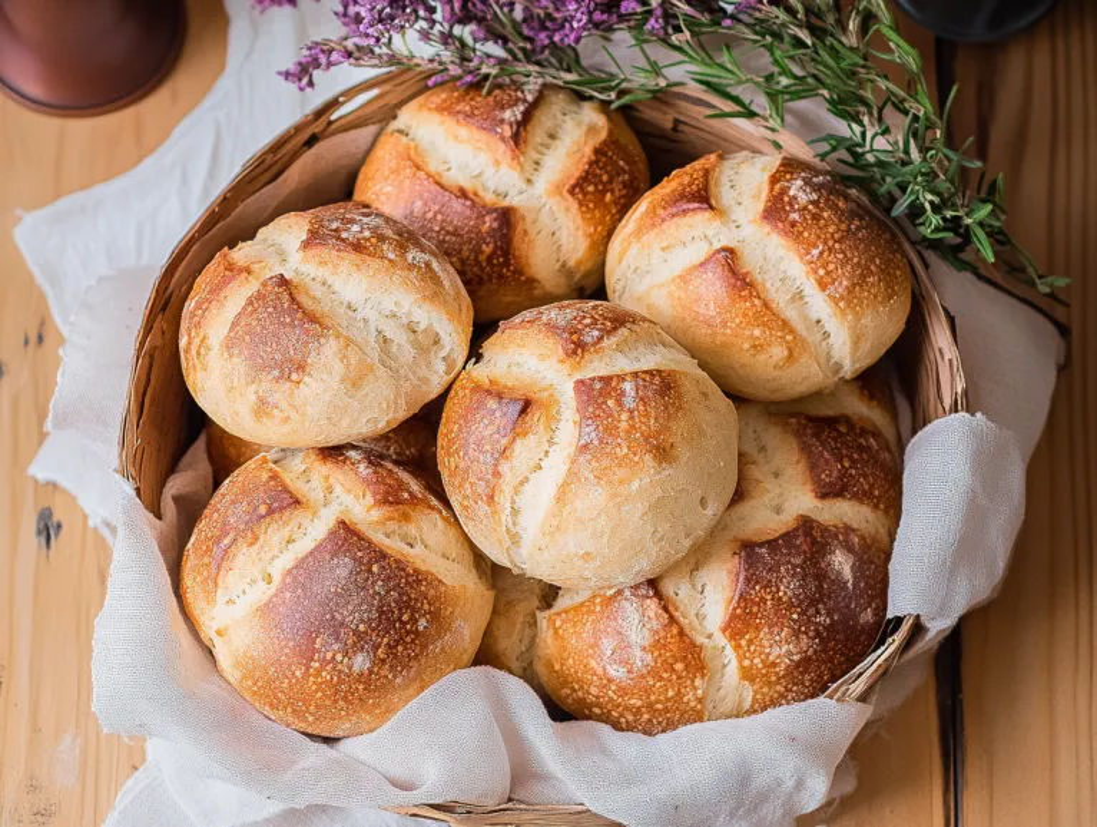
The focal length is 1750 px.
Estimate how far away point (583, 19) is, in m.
0.506
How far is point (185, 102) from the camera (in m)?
0.636
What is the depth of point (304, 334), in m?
0.478
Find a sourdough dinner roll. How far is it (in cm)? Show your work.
Position in the image: (749, 581)
Edges: (595, 718), (895, 443)
Size in the image = √((895 - 595)² + (718 - 443)²) = 407 px
Real size ≈ 11.5 cm
Distance from the camera = focal length × real size / size in the image = 1750 × 11.5 / 407 = 49.4 cm
